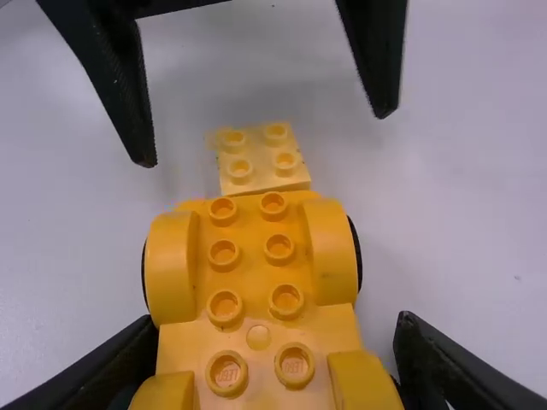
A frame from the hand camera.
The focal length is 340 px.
- Distance of the block near (259, 158) from the lens? Measure in millimetres.
- 125 millimeters
- What left-right shift would put the TCP in line with the block near (259, 158)? Measure in millimetres.
- left 7 millimeters
- What is the up/down distance the TCP must travel in the tool frame to align with the block near (259, 158)? Measure in millimetres.
- up 35 millimeters
